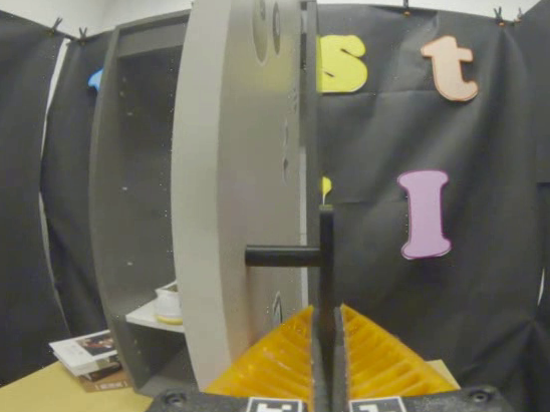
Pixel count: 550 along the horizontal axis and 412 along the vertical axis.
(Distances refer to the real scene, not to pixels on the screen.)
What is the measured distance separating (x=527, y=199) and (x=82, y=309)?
1618 millimetres

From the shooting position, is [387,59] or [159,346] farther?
[387,59]

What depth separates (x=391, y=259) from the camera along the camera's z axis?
991mm

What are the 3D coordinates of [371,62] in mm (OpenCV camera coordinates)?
(319, -566, 993)

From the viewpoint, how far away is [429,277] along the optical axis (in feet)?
3.151

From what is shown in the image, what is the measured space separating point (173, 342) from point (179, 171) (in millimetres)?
766

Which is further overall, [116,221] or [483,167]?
[483,167]

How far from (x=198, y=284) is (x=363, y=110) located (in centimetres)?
102.3

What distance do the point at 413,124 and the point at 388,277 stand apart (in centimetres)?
57.6

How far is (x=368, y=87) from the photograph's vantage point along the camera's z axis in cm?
100.2

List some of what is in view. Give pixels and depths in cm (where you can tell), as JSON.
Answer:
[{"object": "short stub", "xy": [282, 255], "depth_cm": 13.4}, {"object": "low white shelf", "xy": [149, 318], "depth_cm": 56.4}, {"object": "grey shoe cabinet", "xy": [125, 198], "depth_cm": 61.0}, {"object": "black bar handle", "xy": [326, 249]}]

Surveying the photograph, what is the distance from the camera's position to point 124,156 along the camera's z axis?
1.973 feet

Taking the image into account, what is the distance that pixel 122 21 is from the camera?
1.390 m

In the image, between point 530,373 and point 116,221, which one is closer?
point 116,221

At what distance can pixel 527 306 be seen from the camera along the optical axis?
84.7 cm

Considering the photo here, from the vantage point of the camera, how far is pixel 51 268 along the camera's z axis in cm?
102.6

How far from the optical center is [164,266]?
28.87 inches

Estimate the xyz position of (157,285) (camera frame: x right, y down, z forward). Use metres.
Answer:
(-0.271, 0.206, 0.696)
